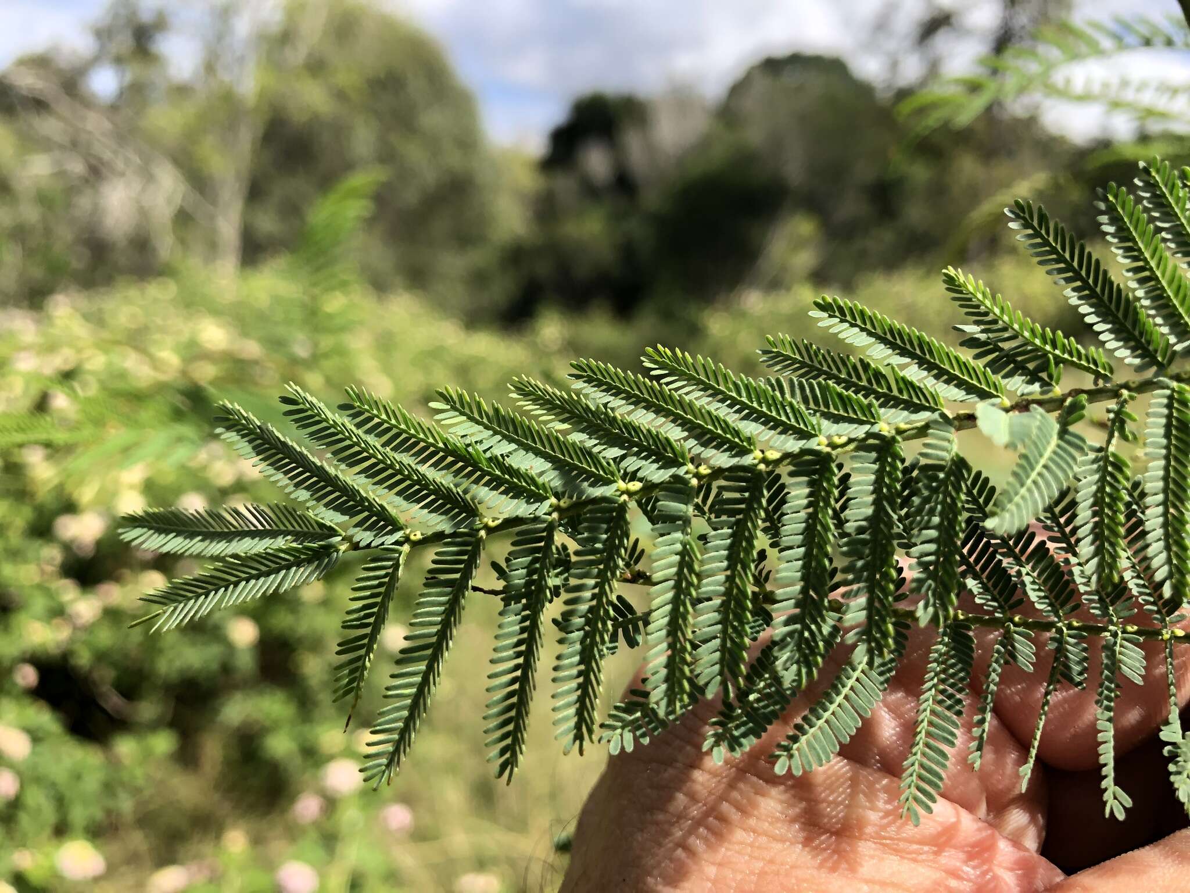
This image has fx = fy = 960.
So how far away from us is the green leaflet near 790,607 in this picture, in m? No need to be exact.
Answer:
About 0.11 metres
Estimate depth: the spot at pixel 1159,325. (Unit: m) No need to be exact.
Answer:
About 0.11 metres
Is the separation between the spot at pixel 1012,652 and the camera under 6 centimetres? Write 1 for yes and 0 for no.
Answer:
0
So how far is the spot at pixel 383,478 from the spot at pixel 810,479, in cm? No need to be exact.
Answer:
About 5 centimetres
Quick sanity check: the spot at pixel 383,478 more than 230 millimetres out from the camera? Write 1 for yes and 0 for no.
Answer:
0
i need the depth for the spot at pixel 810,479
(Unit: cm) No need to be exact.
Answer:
About 11 centimetres
